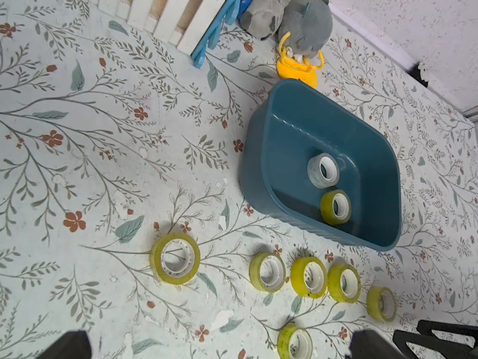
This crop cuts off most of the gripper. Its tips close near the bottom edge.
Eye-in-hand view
Prompt: Is 23 cm more than the distance from the fingertips to the dark teal storage box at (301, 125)?
Response: no

Prompt: Is 30 cm more than the distance from the fingertips to the small pale plush toy at (260, 19)?
Response: no

Prompt: Is 40 cm more than the distance from the fingertips to the yellow roll at (171, 242)?
Response: yes

